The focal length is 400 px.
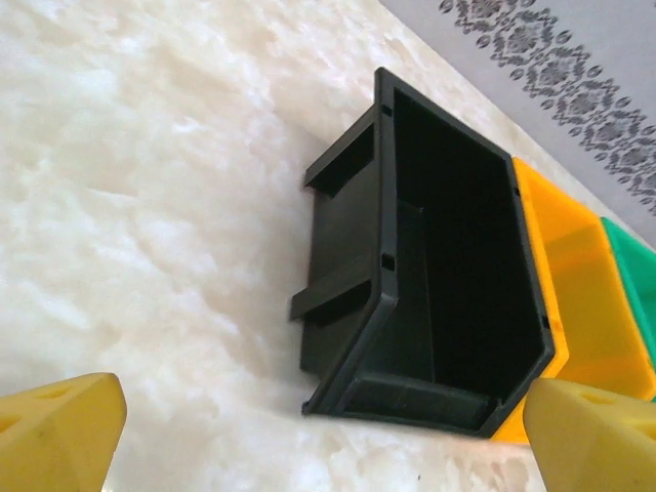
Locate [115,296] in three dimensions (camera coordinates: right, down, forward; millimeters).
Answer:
(-91, 21, 177)

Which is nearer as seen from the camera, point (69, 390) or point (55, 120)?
point (69, 390)

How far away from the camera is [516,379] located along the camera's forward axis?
0.214 meters

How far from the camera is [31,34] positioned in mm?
203

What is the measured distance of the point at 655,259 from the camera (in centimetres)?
36.1

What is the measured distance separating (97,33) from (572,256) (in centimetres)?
37.4

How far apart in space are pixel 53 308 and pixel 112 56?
0.146m

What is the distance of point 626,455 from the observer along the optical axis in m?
0.064

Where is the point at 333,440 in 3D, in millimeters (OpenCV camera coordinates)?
(6, 99, 208)

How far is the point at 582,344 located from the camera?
30.4 cm

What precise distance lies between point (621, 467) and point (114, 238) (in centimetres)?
19.4

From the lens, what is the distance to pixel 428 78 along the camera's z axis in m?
0.432

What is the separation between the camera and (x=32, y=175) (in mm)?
177

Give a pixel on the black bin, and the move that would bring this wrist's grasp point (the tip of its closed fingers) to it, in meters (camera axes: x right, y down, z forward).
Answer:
[451, 267], offset (0.089, -0.022, 0.186)

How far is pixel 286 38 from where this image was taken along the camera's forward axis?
12.60 inches

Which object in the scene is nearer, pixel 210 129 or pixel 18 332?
pixel 18 332

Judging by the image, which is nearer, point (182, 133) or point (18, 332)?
point (18, 332)

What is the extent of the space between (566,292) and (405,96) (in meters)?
0.218
